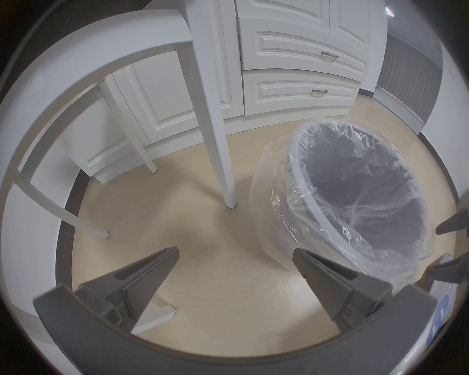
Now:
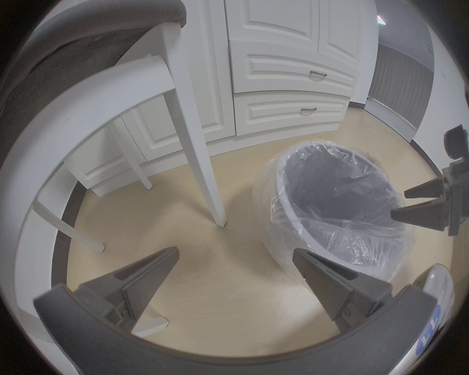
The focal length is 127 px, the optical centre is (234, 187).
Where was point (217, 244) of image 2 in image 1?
[227, 226]
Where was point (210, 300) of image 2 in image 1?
[220, 286]
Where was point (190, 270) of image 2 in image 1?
[199, 255]
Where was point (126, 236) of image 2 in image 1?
[131, 222]
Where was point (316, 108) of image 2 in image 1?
[327, 90]
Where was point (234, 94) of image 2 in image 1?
[243, 71]
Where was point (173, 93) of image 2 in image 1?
[190, 47]
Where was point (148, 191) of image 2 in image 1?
[153, 174]
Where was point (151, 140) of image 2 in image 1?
[156, 121]
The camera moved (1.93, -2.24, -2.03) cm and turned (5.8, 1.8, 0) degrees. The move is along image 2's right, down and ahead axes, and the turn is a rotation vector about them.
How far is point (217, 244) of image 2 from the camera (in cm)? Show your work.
Same point in image 1: (227, 226)
Lens distortion: small
Without the rotation = (227, 226) rotated by (-5.8, -1.8, 0) degrees = (223, 241)
Disparity in x = 223 - 217 = 6 px, too small to triangulate
Depth ≈ 33.8 cm
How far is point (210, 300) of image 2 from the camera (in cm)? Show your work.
Same point in image 1: (220, 286)
Lens distortion: too large to triangulate
Depth ≈ 24.4 cm
